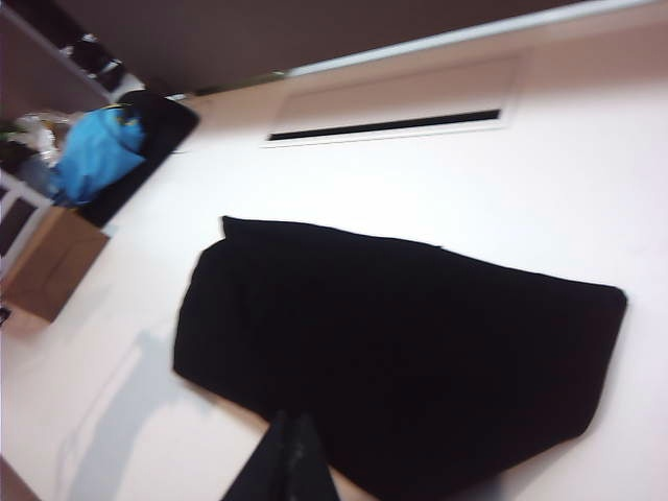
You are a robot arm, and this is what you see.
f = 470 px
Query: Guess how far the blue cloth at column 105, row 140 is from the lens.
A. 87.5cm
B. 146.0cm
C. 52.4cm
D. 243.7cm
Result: A
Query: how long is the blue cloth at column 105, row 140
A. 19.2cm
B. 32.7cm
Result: A
